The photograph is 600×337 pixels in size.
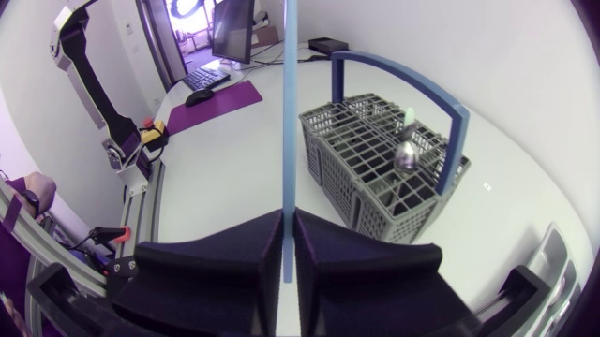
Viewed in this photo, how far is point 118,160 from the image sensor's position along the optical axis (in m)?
0.322

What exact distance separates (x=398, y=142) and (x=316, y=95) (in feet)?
1.427

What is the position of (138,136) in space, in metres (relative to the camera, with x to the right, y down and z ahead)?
(-0.322, -0.045, 0.364)

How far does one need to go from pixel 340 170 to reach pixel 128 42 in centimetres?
295.3

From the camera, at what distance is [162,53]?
10.439 feet

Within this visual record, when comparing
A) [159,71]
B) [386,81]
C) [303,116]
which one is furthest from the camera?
[159,71]

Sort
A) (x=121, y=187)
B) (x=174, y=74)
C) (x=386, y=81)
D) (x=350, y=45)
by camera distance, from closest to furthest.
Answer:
(x=386, y=81)
(x=350, y=45)
(x=121, y=187)
(x=174, y=74)

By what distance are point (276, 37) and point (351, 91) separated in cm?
178.5

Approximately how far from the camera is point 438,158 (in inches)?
8.19

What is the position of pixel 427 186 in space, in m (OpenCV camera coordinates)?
(0.140, 0.030, 0.185)

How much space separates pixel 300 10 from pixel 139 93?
2214 mm

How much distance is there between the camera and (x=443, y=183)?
16.6 centimetres

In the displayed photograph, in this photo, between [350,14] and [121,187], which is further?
[121,187]

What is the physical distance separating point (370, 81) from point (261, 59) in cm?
66.8

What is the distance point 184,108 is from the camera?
75.2 cm

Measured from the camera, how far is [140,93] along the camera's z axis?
7.140 ft

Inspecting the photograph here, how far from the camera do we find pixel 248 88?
30.08 inches

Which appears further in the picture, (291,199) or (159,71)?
(159,71)

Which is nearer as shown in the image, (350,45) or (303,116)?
(303,116)

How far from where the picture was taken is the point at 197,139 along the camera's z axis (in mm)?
557

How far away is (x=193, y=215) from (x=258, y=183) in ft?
0.453

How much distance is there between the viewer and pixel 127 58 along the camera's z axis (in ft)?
6.181

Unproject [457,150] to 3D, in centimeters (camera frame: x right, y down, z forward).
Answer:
(14.2, -0.6, 14.2)
